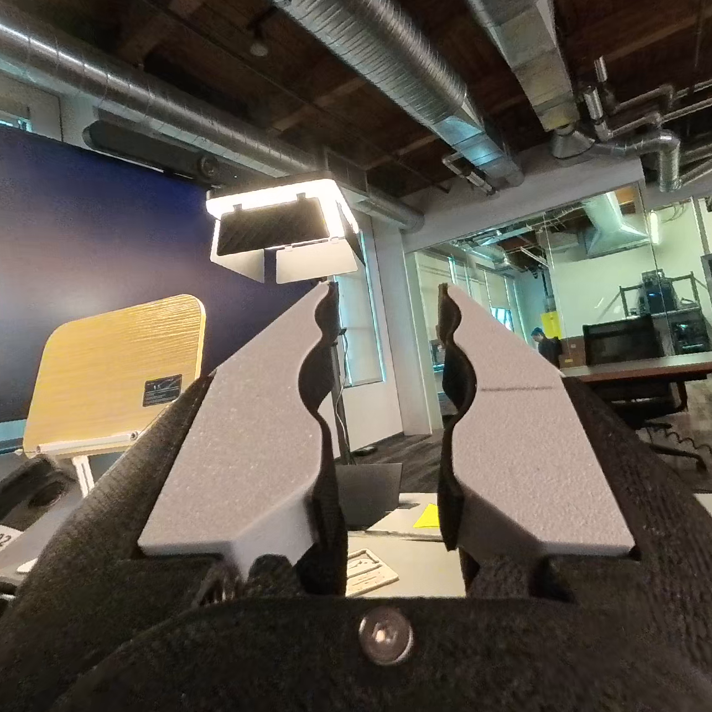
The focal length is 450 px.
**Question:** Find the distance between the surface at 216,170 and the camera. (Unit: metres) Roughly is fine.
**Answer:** The depth is 1.97 m.

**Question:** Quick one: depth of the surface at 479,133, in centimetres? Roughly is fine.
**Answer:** Maybe 360 cm.

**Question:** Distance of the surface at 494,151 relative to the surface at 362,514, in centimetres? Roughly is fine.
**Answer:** 412 cm or so.

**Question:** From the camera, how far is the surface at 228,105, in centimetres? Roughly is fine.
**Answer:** Maybe 382 cm.

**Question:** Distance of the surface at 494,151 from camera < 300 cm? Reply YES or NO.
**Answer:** NO

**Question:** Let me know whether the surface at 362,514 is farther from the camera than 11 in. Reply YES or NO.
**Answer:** YES

